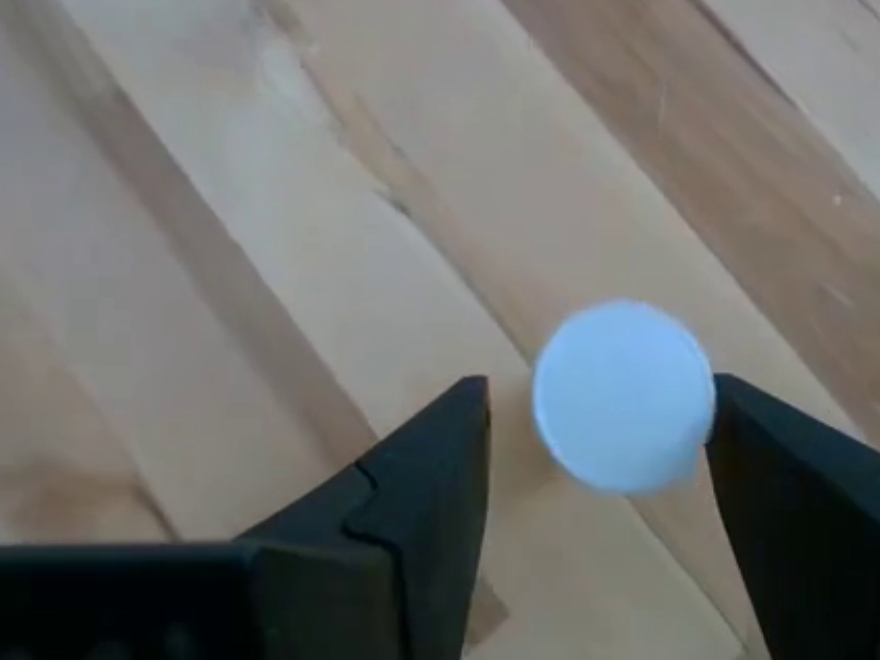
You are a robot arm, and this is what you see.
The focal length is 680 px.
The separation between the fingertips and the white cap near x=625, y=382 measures 1.5 cm.
